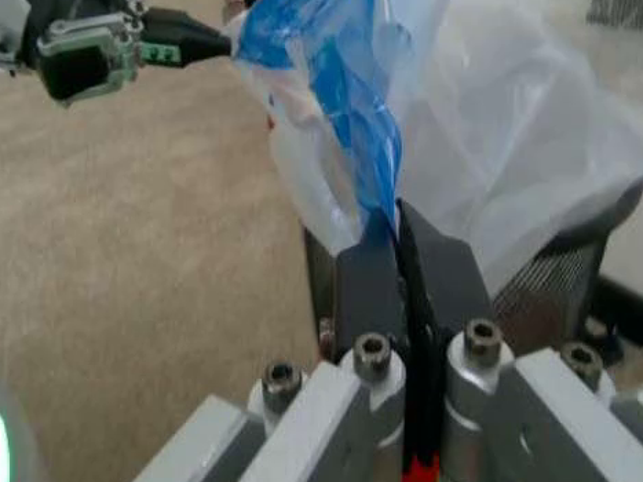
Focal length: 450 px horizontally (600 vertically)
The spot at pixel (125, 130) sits 125.8cm from the camera.
